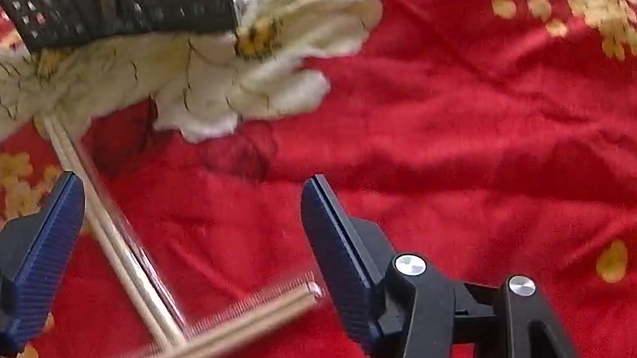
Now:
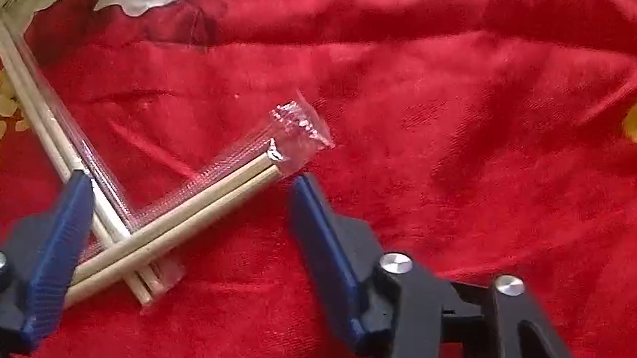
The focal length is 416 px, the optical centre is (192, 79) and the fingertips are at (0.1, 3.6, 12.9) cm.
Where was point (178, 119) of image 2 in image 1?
[231, 246]
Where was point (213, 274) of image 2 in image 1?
out of view
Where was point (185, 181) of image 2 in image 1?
[237, 301]
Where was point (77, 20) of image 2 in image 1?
[137, 135]
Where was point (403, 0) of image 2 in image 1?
[430, 159]
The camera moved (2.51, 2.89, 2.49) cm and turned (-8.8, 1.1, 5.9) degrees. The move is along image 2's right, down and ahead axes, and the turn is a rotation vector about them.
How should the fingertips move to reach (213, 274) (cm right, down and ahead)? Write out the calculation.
In image 1: out of view, so can't triangulate
Estimated depth ≈ 11.3 cm
Right of the camera ≈ 0.6 cm
Down from the camera ≈ 5.8 cm
Offset = (right, down, depth) - fingertips = (0.6, 5.8, 11.3) - (0.1, 3.6, 12.9) = (0.5, 2.2, -1.6) cm
Between the fingers? maybe
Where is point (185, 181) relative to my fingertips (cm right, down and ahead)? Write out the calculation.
In image 1: (237, 301)
Lens distortion: too large to triangulate
Estimated depth ≈ 13.5 cm
Right of the camera = (x - centre x) * depth / focal length = (185 - 192) * 13.5 / 416 = -0.2 cm
Down from the camera = (y - centre y) * depth / focal length = (181 - 79) * 13.5 / 416 = 3.3 cm
Offset = (right, down, depth) - fingertips = (-0.2, 3.3, 13.5) - (0.1, 3.6, 12.9) = (-0.3, -0.3, 0.6) cm
Between the fingers? maybe
